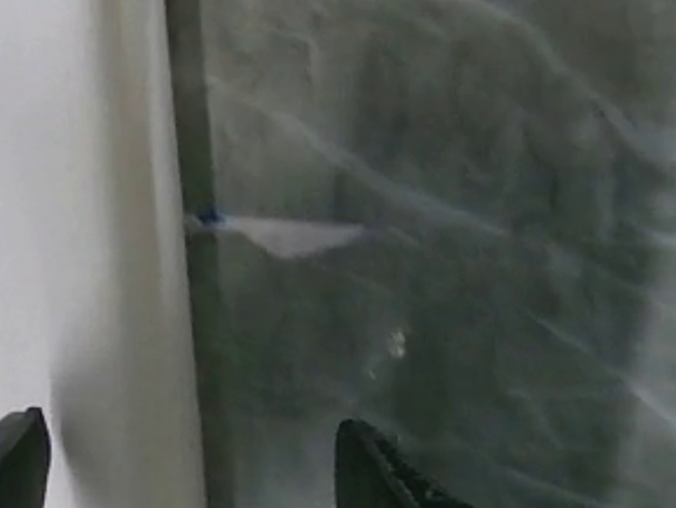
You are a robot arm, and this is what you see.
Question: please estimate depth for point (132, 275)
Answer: 0.151 m

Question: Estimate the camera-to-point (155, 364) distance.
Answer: 0.153 m

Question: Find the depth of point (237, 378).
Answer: 0.157 m

